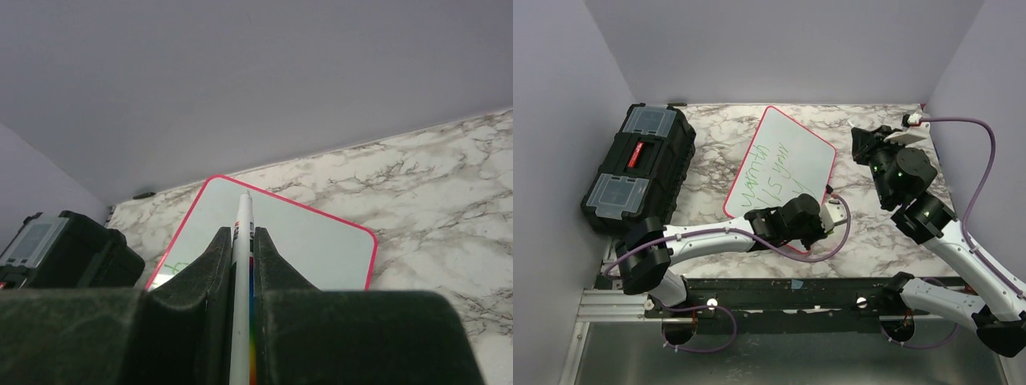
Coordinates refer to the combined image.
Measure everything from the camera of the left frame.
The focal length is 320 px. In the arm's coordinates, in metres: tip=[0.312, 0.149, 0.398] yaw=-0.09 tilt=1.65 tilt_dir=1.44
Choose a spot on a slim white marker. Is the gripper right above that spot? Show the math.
Slim white marker: at (245, 211)
Spot straight below the gripper: (246, 236)
Error right in the image ~ -0.004 m
Error up in the image ~ 0.022 m
Image right, in the arm's axes = (cos(yaw), sin(yaw)) = (cos(-0.09), sin(-0.09)) = (0.996, -0.090)
Image up, in the arm's axes = (-sin(yaw), cos(yaw)) = (0.090, 0.996)
Move = error right * image right + error up * image up = -0.004 * (0.996, -0.090) + 0.022 * (0.090, 0.996) = (-0.002, 0.022) m
New position = tip + move = (0.312, 0.149) + (-0.002, 0.022) = (0.310, 0.171) m
Length of the move = sqrt((-0.002)**2 + 0.022**2) = 0.022 m
Lined up (within 0.02 m)? 0.022 >= 0.02, so no
